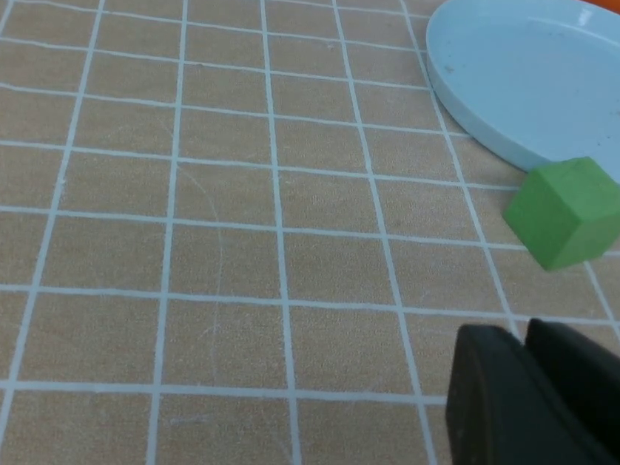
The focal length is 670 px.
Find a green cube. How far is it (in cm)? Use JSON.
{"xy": [569, 212], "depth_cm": 28.4}
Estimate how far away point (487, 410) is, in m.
0.10
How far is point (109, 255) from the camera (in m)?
0.27
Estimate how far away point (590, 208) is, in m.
0.28
